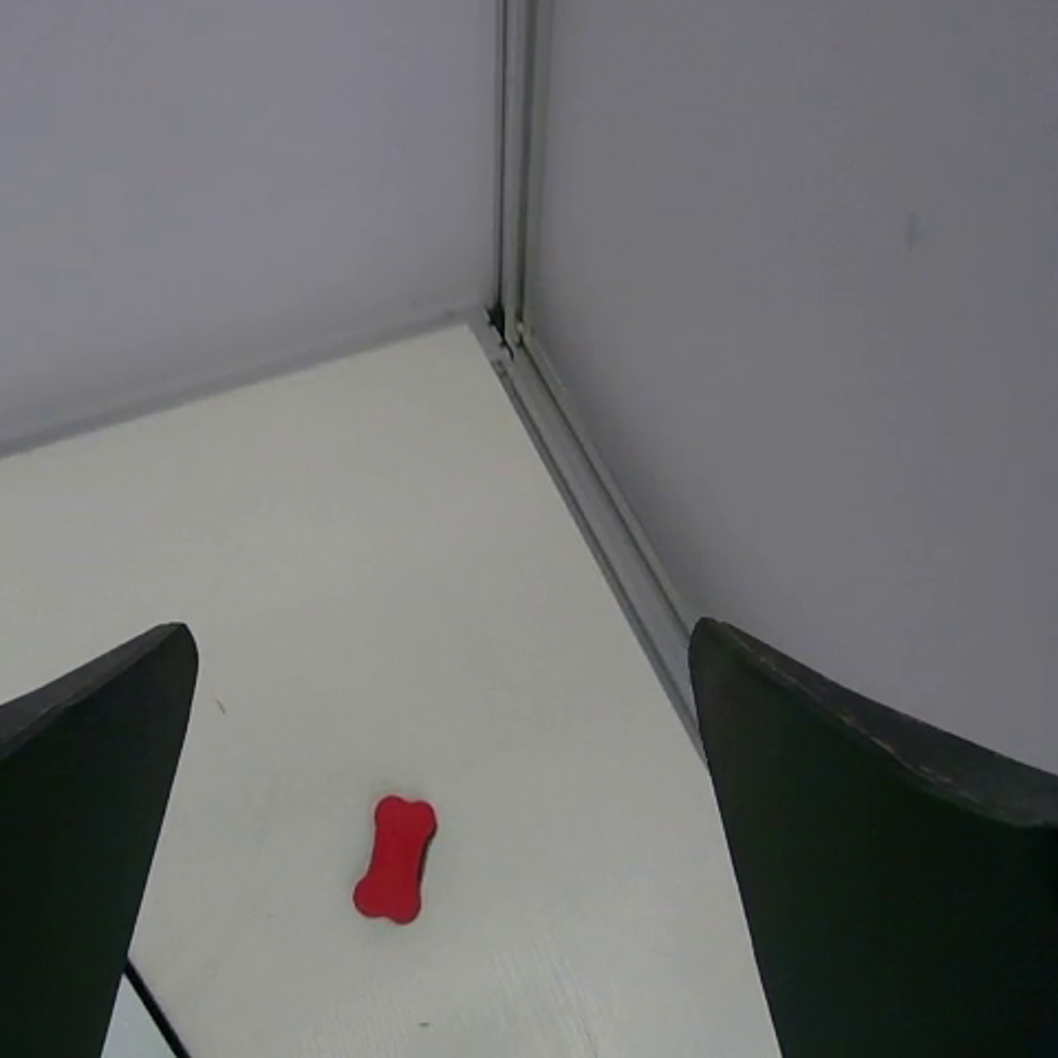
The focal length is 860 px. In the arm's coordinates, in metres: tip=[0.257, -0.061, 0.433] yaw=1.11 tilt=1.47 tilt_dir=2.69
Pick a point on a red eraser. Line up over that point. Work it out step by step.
Red eraser: pixel (406, 825)
Where the gripper would land: (471, 966)
Error right in the image ≈ -0.039 m
Error up in the image ≈ 0.078 m
Image right, in the arm's axes = (cos(yaw), sin(yaw)) = (cos(1.11), sin(1.11)) = (0.445, 0.896)
Image up, in the arm's axes = (-sin(yaw), cos(yaw)) = (-0.896, 0.445)
Move = error right × image right + error up × image up = -0.039 × (0.445, 0.896) + 0.078 × (-0.896, 0.445) = (-0.087, 0.000) m
Target = tip + move = (0.257, -0.061) + (-0.087, 0.000) = (0.170, -0.061) m
Length of the move = √((-0.087)² + 0.000²) = 0.087 m
Lined up before the move (within 0.02 m)? 0.087 ≥ 0.02, so no
